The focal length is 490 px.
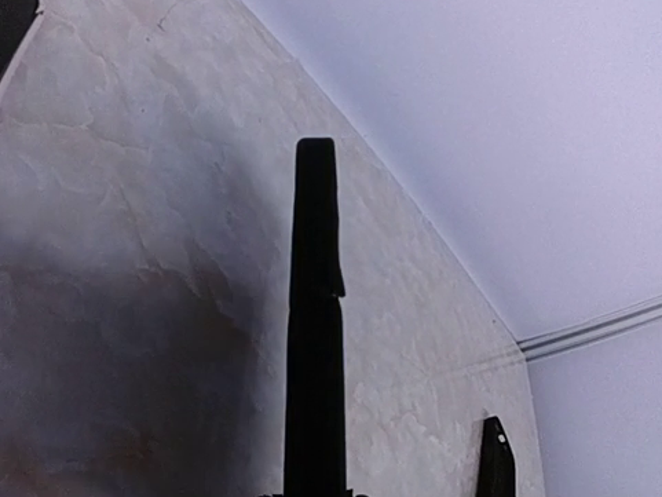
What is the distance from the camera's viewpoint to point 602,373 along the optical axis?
71.8cm

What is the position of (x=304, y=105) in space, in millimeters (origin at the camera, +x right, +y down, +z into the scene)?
(-16, -93, 306)

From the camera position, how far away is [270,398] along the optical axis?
17.9cm

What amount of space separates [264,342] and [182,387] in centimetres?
5.0

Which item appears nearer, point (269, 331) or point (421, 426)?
point (269, 331)

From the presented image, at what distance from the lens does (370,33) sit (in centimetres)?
35.1

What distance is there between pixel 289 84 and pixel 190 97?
0.11 metres

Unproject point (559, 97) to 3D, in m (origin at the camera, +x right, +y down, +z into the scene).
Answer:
(0.206, -0.138, 0.393)

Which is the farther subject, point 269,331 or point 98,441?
point 269,331

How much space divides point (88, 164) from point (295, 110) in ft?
0.56

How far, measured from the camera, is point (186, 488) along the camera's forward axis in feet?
0.42

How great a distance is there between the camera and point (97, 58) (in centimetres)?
15.8

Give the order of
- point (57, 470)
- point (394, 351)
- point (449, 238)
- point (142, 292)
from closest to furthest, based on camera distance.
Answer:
point (57, 470) < point (142, 292) < point (394, 351) < point (449, 238)

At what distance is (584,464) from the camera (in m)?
0.66

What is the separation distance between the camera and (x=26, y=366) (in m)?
0.10

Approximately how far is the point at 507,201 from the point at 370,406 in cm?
34.2

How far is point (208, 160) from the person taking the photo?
198 mm

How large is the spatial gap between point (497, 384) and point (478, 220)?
18.4cm

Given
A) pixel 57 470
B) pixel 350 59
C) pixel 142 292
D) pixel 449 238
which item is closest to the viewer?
pixel 57 470

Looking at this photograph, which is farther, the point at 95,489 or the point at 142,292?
the point at 142,292

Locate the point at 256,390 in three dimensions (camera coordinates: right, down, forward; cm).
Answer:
(-2.8, 5.3, 17.5)

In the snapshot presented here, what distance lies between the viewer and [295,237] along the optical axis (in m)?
0.12

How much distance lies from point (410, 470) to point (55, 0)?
29.0cm
